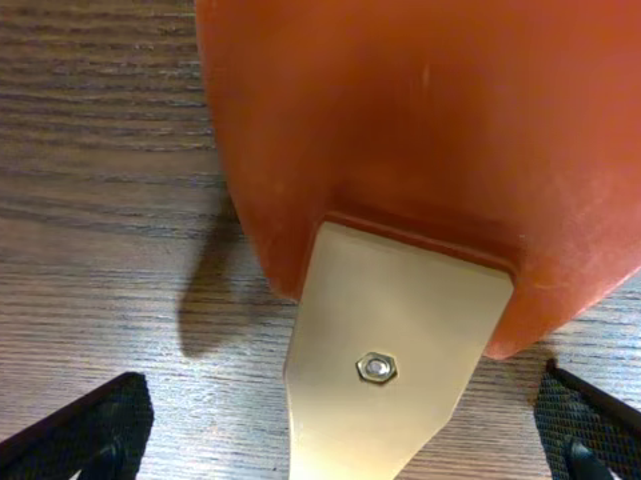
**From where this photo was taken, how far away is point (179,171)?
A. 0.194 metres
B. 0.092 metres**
B

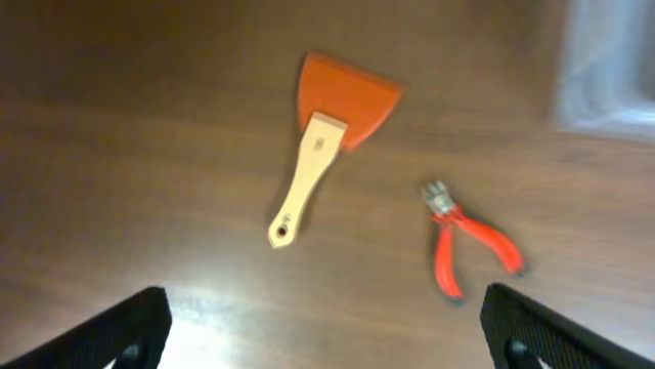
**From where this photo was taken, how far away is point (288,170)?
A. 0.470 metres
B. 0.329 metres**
B

